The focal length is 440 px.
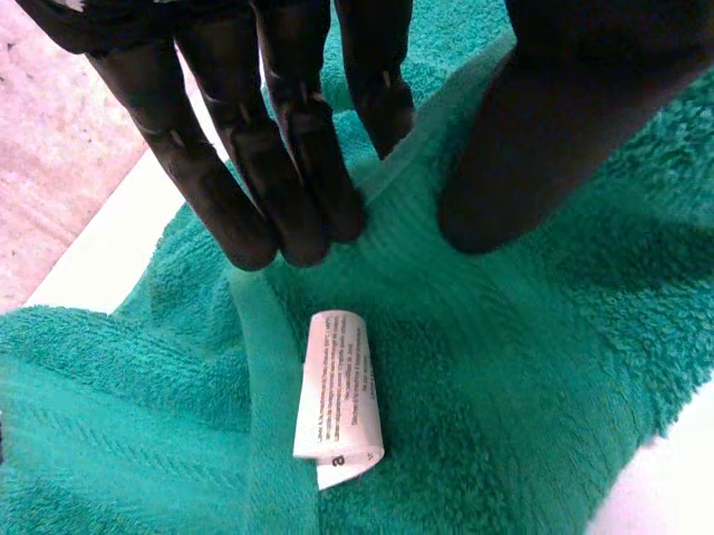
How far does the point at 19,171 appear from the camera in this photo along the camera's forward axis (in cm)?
47.1

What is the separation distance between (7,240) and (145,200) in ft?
0.473

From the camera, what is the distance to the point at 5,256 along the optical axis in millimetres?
457

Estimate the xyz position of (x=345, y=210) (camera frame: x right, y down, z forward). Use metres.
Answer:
(-0.004, -0.017, 0.124)

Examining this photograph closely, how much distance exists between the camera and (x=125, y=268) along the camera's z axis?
0.416 m

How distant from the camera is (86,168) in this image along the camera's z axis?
1.718 feet

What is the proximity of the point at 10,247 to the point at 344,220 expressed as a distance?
1.630 ft

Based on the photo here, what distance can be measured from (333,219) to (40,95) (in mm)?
539

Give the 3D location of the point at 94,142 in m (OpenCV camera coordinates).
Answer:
(-0.323, -0.159, 0.533)

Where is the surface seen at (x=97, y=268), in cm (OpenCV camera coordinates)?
(-26.3, -0.3, 43.9)

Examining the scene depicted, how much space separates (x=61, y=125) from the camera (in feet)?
1.660

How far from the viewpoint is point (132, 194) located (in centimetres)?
51.6

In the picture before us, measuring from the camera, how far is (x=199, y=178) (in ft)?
0.380

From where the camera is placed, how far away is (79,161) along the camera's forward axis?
519 millimetres

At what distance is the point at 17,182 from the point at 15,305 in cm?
13.4

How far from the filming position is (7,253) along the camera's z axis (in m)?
0.459
